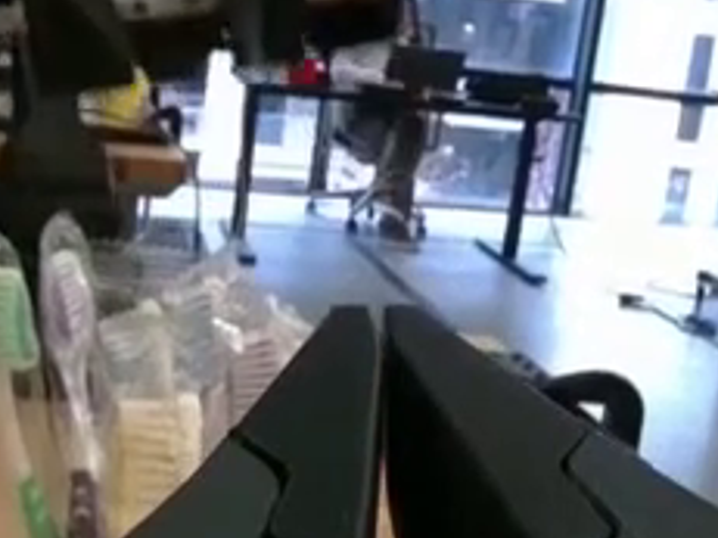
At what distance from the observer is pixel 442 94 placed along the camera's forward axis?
4.173 meters

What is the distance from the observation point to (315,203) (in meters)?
4.481

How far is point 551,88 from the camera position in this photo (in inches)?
188.85

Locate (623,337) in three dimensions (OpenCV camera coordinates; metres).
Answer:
(0.936, 0.236, 3.705)

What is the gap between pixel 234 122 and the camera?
4.182 metres

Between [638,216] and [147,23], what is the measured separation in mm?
5115

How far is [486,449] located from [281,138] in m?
4.344

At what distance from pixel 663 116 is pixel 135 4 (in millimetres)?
5053

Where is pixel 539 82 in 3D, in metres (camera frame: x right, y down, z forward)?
(0.841, -0.881, 4.761)

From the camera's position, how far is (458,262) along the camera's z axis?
14.276 ft

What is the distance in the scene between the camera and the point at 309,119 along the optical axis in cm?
436.7

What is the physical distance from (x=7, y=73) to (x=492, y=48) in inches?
184.24

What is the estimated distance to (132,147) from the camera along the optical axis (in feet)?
5.304

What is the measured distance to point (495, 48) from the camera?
4902 mm

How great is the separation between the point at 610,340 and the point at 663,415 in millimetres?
625

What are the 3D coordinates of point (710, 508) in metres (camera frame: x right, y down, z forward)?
(0.023, 0.015, 0.068)

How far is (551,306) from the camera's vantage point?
395.3 centimetres

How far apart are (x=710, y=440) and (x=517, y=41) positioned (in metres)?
2.550
